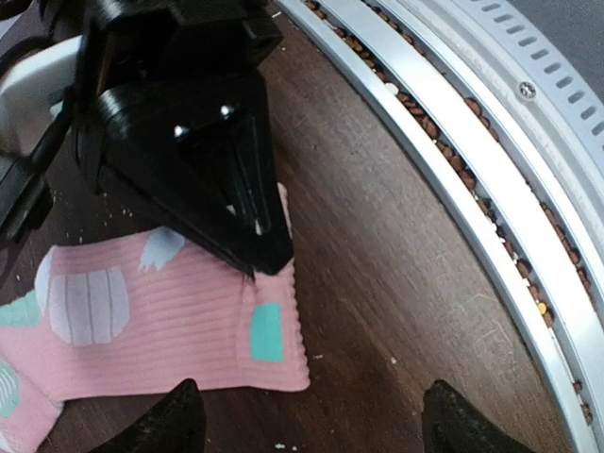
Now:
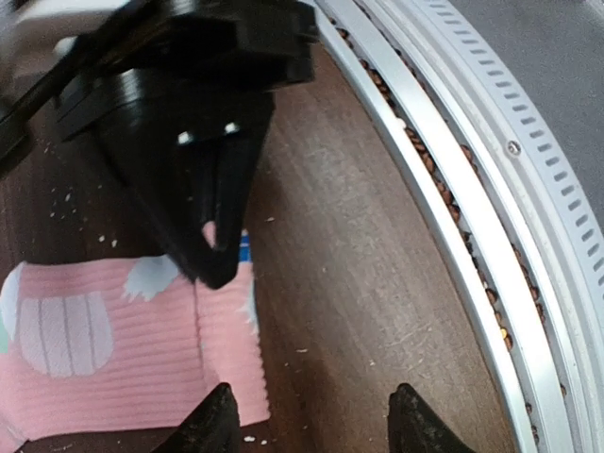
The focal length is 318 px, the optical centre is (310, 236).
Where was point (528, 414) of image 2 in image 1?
[577, 393]
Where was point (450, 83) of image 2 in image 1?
[441, 30]
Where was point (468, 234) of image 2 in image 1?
[488, 200]
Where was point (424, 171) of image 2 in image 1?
[425, 138]
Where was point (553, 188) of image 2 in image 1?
[581, 128]
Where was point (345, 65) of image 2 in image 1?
[320, 39]
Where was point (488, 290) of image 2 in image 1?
[519, 261]
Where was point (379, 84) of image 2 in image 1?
[361, 50]
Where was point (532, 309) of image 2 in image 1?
[574, 274]
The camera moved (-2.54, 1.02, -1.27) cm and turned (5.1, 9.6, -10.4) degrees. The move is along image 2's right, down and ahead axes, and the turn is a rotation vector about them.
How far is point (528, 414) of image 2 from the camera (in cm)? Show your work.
In image 1: (577, 393)
Lens distortion: too large to triangulate
Estimated depth ≈ 13.5 cm
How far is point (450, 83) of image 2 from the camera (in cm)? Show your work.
In image 1: (441, 30)
Lens distortion: too large to triangulate
Estimated depth ≈ 18.2 cm
